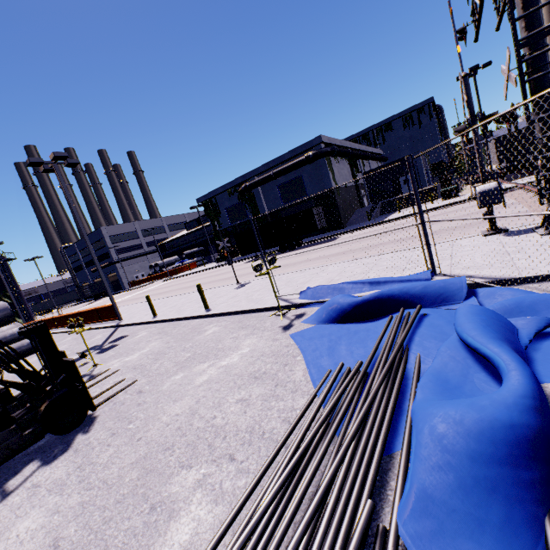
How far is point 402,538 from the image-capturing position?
2.02 m

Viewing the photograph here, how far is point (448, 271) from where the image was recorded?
717 centimetres

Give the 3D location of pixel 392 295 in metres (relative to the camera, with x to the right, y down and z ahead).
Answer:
(2.49, 0.43, 5.86)

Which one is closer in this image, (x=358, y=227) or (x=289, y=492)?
(x=289, y=492)

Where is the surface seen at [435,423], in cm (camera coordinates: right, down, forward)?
(138, 128, 238)

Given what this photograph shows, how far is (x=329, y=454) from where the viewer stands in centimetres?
309

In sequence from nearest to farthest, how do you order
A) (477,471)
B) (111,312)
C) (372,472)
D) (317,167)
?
(477,471)
(372,472)
(111,312)
(317,167)

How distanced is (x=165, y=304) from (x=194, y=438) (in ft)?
49.4

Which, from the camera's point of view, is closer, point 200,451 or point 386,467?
point 386,467

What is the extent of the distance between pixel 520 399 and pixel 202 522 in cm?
318

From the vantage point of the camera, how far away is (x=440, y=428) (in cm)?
233

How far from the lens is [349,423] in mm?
3366

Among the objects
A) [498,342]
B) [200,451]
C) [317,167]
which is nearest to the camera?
[498,342]

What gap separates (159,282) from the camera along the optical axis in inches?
1937

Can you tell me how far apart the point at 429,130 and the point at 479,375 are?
59959 millimetres

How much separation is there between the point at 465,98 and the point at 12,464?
45.9ft

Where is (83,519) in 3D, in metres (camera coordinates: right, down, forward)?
(-2.30, 2.92, 3.30)

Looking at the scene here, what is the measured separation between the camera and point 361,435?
3004mm

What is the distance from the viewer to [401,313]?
5.29 m

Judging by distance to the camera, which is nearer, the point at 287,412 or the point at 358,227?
the point at 287,412

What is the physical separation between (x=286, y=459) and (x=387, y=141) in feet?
204

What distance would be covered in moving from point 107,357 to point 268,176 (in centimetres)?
2930

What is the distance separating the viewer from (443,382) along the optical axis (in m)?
3.34
